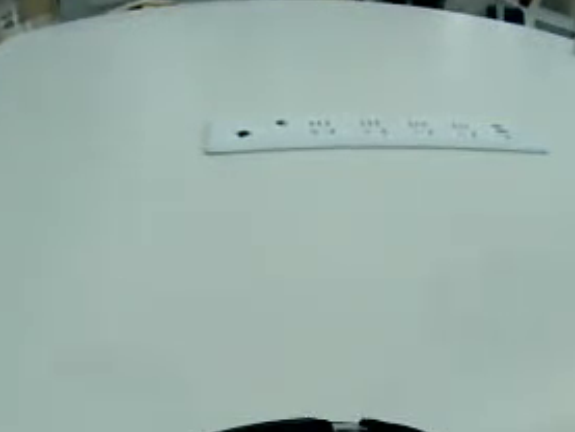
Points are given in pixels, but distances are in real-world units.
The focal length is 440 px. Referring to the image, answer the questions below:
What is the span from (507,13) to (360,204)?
11.291 ft

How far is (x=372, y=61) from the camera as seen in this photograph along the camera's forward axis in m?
0.513

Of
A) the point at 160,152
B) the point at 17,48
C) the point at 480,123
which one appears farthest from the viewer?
the point at 17,48

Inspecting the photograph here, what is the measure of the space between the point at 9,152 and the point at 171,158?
16.9 cm

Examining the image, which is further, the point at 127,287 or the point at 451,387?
the point at 127,287

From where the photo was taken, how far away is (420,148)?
34.2 cm

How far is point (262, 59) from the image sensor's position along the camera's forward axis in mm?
497

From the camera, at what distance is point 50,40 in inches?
25.52

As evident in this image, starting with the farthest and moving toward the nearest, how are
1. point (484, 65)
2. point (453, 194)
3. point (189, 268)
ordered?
point (484, 65), point (453, 194), point (189, 268)

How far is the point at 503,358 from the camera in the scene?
0.611 feet

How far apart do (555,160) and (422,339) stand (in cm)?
26.1

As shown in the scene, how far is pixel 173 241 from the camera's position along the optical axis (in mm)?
247

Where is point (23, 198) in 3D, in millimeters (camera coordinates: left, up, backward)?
(194, 19, -283)

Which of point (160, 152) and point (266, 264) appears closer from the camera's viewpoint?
point (266, 264)

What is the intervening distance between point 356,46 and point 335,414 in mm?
507

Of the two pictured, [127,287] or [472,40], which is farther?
[472,40]

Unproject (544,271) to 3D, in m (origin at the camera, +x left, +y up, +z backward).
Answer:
(-0.157, -0.030, -0.234)

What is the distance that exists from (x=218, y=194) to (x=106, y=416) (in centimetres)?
15.9

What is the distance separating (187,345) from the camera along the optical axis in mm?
192

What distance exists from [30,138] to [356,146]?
294 millimetres

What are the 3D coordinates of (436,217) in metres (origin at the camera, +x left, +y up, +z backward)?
(-0.095, 0.001, -0.271)

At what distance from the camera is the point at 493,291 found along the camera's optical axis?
0.723ft

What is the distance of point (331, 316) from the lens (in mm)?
206
